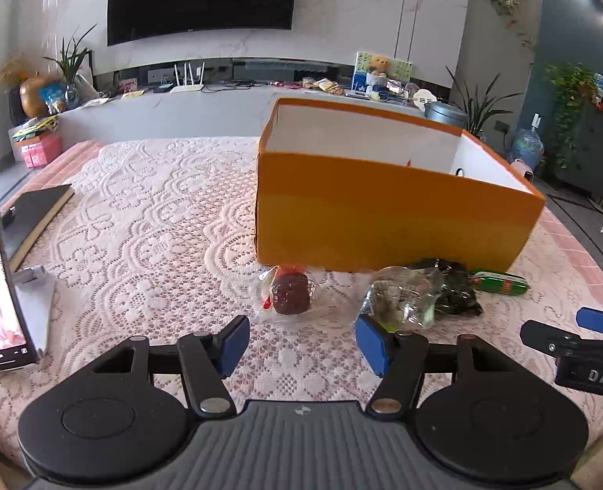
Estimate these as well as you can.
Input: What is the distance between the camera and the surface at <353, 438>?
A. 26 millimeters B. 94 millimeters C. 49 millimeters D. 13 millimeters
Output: C
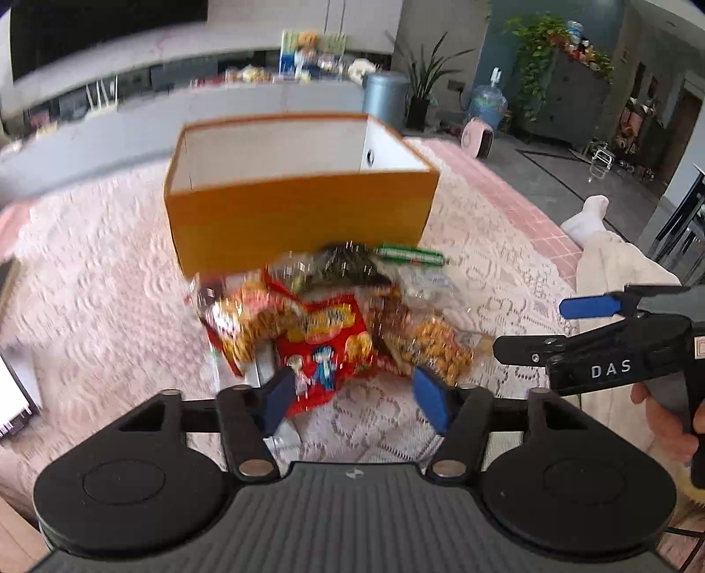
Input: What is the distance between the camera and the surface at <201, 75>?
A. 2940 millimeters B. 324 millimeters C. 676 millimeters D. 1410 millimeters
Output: D
